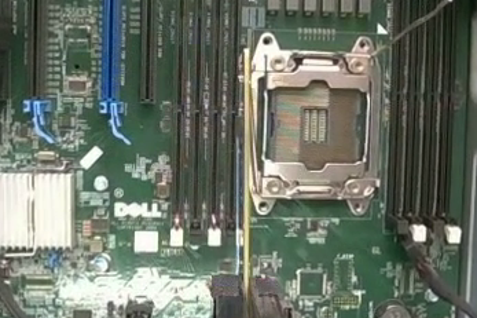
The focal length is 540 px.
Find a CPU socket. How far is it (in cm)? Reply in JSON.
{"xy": [316, 106], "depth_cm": 31.1}
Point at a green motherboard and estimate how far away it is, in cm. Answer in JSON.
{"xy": [151, 175], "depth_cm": 30.9}
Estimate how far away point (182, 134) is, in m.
0.31
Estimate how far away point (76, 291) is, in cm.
30.9
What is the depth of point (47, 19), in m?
0.30
